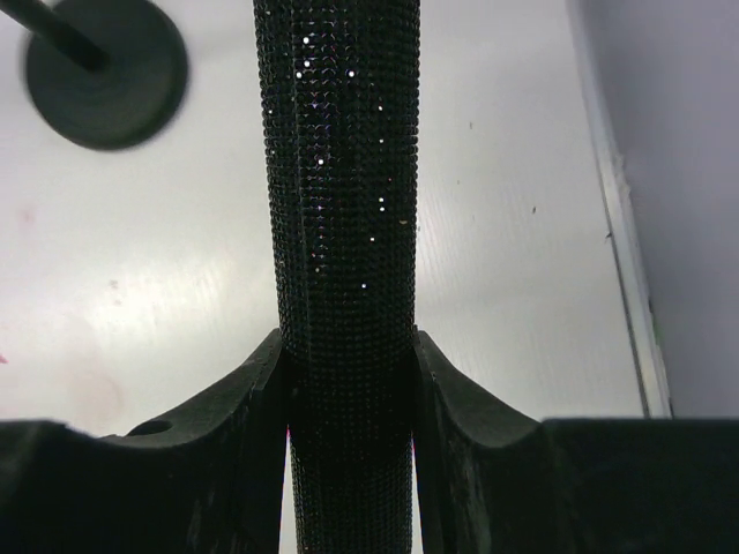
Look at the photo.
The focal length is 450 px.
Question: Depth estimate for the point at 303,121, please. Report lengths in centimetres.
Answer: 9.5 cm

Question: I want to know how far the point at 360,311 is from the camera. Report lengths in centimetres.
Answer: 10.7 cm

Question: camera to the point at 387,299 distance pls
Report lengths in centimetres.
Answer: 10.9 cm

Question: nearer the camera? the point at 649,182 or the point at 241,368
Answer: the point at 241,368

Question: What's the distance from my viewpoint to the point at 226,119 (centimetres)?
Answer: 31.2 cm

Question: What distance is the point at 710,407 from the camera at (centimetres)?
Answer: 30.5 cm

